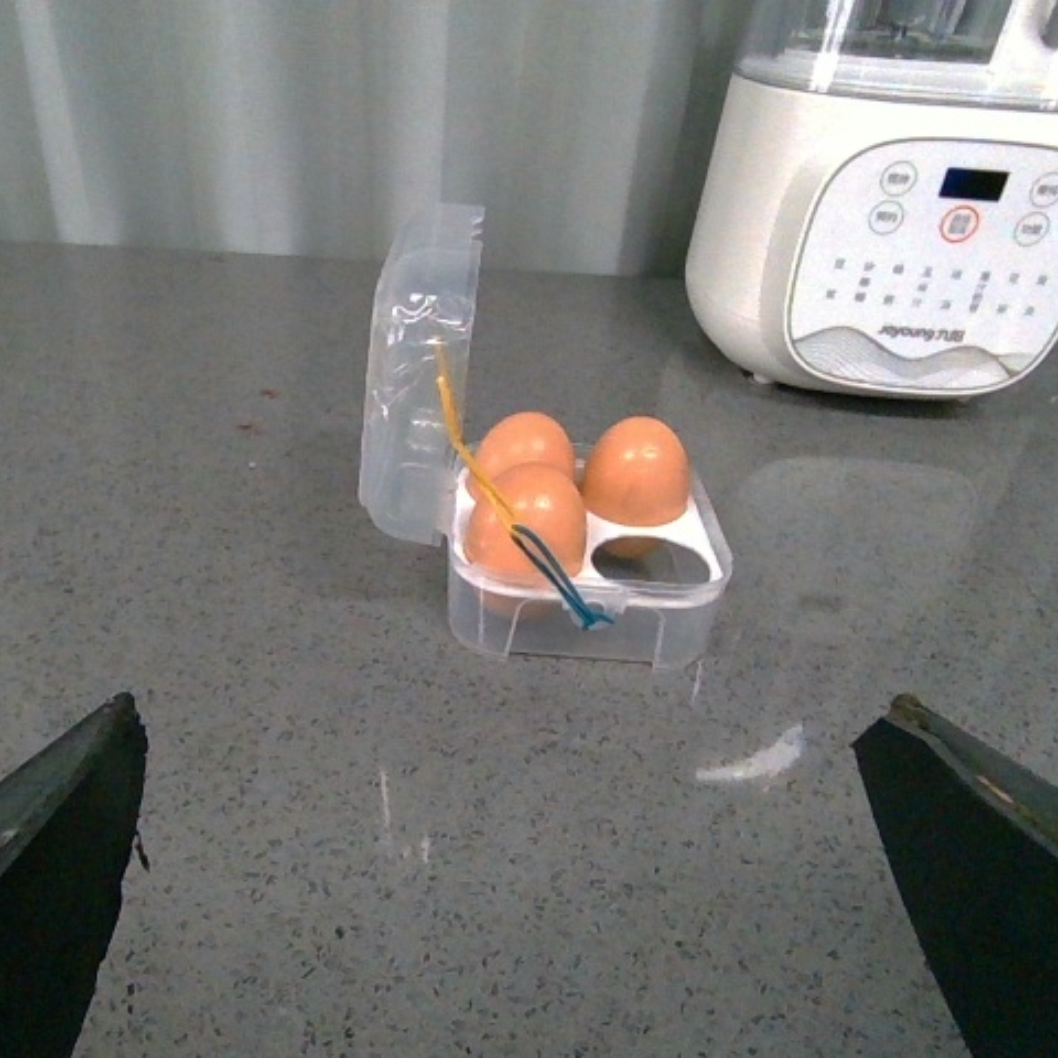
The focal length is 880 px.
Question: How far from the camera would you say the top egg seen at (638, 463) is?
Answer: ~334 mm

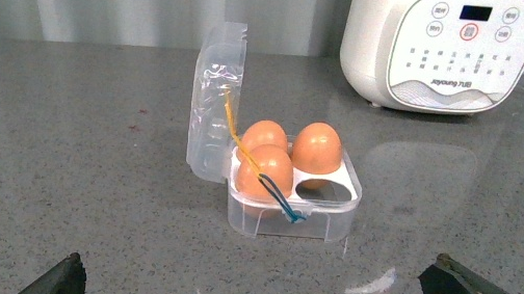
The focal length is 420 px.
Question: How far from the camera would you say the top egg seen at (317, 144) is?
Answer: ~333 mm

